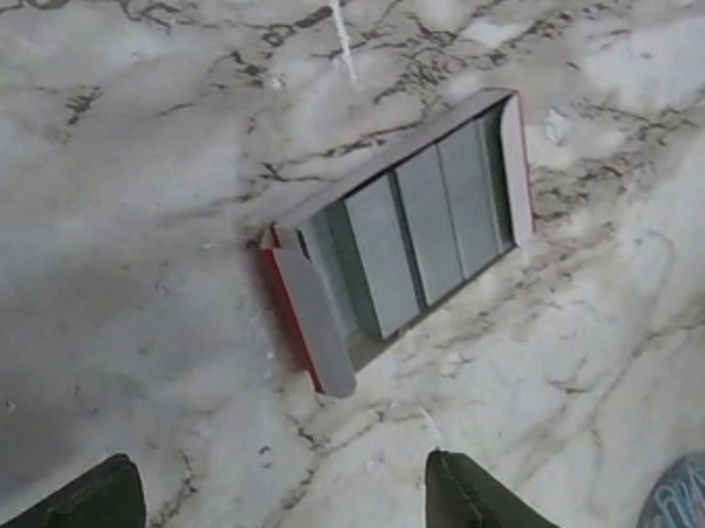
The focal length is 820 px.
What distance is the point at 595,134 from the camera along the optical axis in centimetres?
23.6

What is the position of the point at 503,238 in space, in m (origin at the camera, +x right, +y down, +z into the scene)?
(0.037, -0.006, 0.205)

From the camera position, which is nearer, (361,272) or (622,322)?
(361,272)

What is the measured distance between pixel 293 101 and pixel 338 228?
2.6cm

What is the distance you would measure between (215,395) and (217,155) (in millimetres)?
50

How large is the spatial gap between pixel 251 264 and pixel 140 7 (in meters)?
0.053

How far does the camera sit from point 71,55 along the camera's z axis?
13.5cm

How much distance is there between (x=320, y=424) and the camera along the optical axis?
193mm

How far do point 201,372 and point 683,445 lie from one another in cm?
24.3

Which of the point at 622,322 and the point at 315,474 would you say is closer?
the point at 315,474

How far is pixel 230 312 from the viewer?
0.551 feet

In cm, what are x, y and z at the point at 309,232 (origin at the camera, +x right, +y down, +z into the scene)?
(-0.9, -0.6, 16.5)

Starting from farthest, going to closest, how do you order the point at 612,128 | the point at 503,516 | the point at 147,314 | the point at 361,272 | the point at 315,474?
the point at 612,128 > the point at 315,474 > the point at 361,272 > the point at 147,314 > the point at 503,516

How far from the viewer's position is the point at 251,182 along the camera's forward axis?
16.4 cm

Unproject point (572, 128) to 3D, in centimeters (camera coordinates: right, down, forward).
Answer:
(5.9, -3.6, 22.7)

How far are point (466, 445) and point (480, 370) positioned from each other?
23mm

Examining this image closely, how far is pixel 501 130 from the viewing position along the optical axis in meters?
0.194

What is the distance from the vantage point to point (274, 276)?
0.559ft

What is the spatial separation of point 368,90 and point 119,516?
10.1 centimetres

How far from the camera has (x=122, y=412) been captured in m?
0.156

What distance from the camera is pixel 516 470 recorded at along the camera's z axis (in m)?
0.256

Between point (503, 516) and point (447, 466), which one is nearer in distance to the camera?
point (503, 516)

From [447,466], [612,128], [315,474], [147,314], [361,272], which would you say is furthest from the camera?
[612,128]
